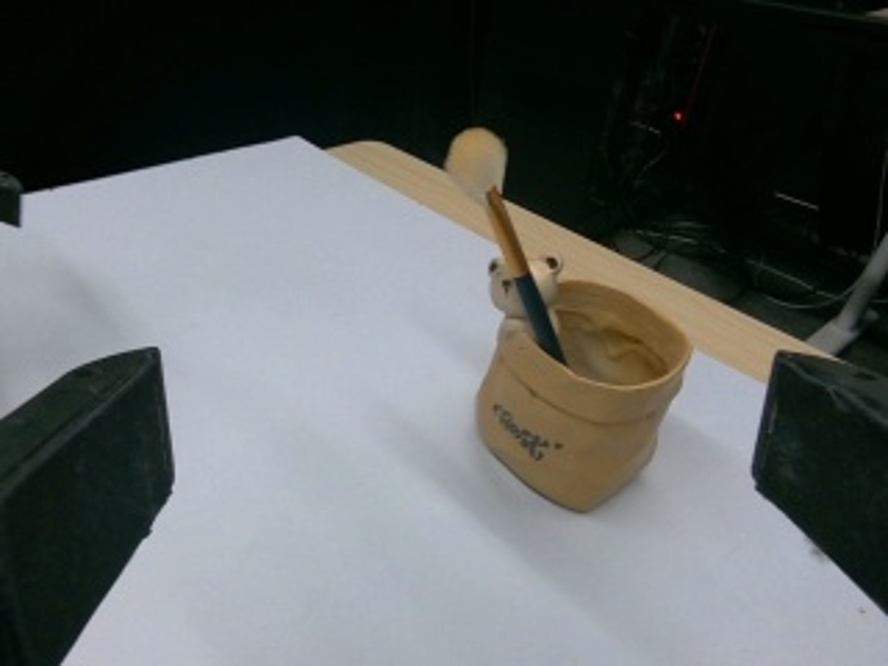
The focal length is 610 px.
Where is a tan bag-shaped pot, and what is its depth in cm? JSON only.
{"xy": [567, 417], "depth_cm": 24.0}
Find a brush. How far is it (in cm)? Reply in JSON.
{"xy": [478, 156], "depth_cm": 21.1}
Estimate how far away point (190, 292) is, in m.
0.397
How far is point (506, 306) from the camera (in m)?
0.246
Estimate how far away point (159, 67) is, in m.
1.143
